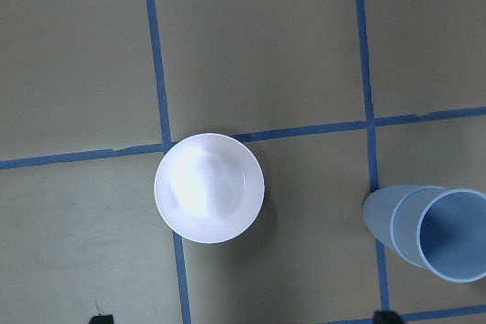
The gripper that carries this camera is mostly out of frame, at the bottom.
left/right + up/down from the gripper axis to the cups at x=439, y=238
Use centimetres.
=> 22.5 to the right, 4.4 down
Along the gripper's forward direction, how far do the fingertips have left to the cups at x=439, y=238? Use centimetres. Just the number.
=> 27.6
